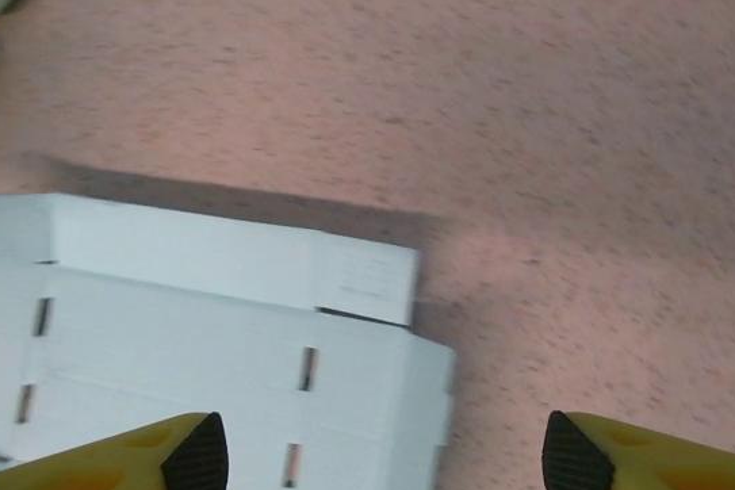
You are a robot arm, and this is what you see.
1. how far is the paper box at x=184, y=318 in front of gripper along the direction its pointing
15.3 cm ahead.
2. Which way should the end effector shift to line up with the paper box at x=184, y=318, left or right?
The answer is left.
